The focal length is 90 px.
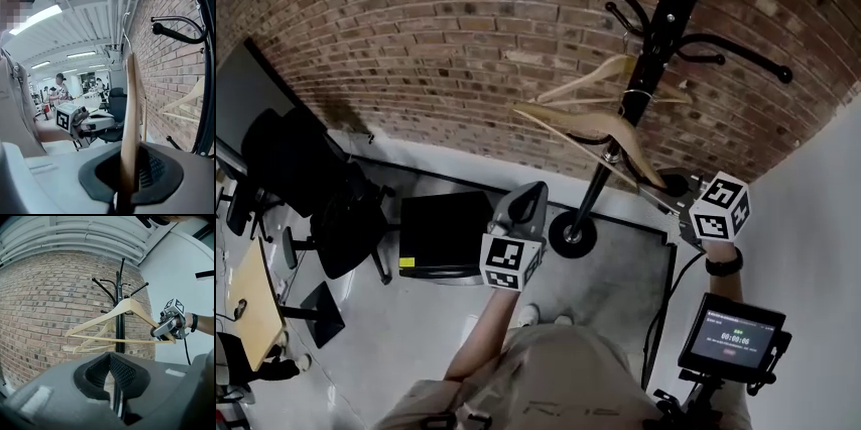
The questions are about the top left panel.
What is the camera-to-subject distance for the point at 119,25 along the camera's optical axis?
4.477ft

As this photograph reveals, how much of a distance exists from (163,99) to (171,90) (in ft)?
0.543

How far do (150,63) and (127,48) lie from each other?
72.99 inches

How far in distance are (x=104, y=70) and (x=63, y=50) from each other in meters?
1.939

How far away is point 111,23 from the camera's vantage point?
1.293 m

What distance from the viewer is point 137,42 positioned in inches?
44.01

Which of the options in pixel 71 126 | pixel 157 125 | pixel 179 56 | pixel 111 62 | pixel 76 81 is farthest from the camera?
pixel 76 81

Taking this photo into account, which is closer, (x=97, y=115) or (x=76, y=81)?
(x=97, y=115)

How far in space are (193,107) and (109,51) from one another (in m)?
3.996

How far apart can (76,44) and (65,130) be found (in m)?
3.672

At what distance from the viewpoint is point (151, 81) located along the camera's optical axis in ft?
2.907

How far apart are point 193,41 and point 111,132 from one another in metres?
1.445

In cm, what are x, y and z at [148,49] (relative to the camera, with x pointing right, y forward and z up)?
(43.6, 76.7, 66.1)

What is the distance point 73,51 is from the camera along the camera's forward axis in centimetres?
337.5

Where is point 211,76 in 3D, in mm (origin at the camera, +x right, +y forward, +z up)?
(194, 78, 57)

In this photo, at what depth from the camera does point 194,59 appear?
23.8cm

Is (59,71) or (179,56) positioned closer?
(179,56)

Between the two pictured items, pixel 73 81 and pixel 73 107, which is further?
pixel 73 81

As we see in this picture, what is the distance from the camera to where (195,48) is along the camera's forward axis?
213 millimetres

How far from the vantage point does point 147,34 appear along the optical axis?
702 mm

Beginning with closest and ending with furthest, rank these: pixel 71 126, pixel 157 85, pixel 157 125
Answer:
pixel 71 126 < pixel 157 85 < pixel 157 125

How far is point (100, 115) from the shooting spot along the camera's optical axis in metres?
0.294

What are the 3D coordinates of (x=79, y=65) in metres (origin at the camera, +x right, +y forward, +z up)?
(-1.450, 4.038, 1.979)
